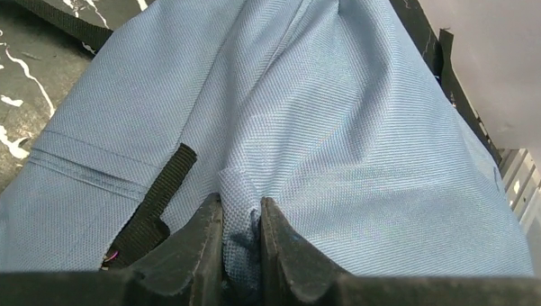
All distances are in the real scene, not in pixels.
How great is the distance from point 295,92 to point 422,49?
35.1 cm

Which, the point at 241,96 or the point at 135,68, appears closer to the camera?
the point at 241,96

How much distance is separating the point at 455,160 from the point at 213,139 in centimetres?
12.3

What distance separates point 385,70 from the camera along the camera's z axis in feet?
0.571

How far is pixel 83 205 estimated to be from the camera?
15.3cm

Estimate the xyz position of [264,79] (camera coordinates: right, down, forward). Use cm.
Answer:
(-0.3, -2.9, 15.4)

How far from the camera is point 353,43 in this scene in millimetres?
181

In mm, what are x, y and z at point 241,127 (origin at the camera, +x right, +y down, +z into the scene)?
(-11, -9, 141)

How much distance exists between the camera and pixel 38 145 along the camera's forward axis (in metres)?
0.165

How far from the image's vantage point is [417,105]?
18.3 centimetres

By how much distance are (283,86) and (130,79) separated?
7.3 cm

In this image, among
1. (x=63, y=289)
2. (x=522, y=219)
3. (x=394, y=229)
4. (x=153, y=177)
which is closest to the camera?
(x=63, y=289)

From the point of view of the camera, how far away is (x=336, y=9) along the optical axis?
0.186 m

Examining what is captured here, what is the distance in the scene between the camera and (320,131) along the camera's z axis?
159 mm

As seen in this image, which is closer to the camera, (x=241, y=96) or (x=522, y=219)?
(x=241, y=96)

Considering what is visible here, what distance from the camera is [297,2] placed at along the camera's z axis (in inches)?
7.32

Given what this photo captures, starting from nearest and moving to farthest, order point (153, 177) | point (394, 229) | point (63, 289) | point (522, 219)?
point (63, 289), point (153, 177), point (394, 229), point (522, 219)

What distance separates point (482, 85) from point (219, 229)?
1.712 ft

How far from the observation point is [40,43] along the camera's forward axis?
0.232m

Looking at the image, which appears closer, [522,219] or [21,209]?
[21,209]

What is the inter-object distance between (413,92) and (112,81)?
0.139 m

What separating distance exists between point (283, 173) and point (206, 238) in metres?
0.056

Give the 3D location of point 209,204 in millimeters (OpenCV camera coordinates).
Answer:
(-20, 17, 127)
